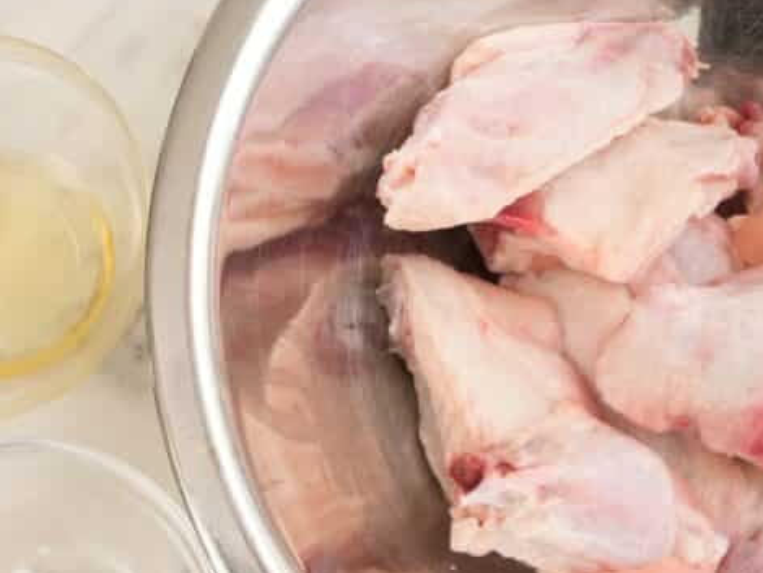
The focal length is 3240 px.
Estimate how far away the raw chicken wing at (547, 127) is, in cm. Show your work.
Endpoints: (382, 212), (694, 15)
True size ~ 7.6 cm
Apparent size = sqrt((694 - 382)**2 + (212 - 15)**2) = 369 px
Distance = focal length * true size / apparent size = 3240 * 7.6 / 369 = 66.7 cm
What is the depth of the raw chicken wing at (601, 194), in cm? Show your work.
Endpoints: (495, 273), (735, 127)
True size ~ 5.8 cm
Apparent size = sqrt((735 - 495)**2 + (273 - 127)**2) = 281 px
Distance = focal length * true size / apparent size = 3240 * 5.8 / 281 = 66.9 cm
